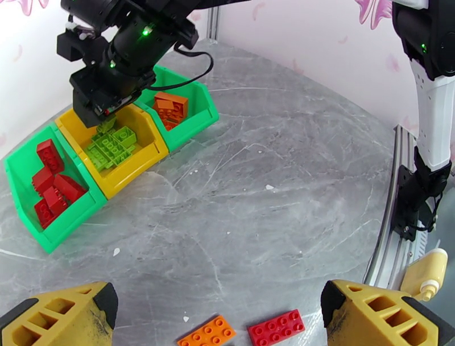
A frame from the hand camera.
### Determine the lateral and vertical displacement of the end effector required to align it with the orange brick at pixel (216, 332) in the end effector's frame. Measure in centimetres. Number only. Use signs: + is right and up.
-0.6, -18.0

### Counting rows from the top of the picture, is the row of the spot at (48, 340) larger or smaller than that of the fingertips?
larger

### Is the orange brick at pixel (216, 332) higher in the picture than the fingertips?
no

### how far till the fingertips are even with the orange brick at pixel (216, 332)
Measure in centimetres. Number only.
7.0

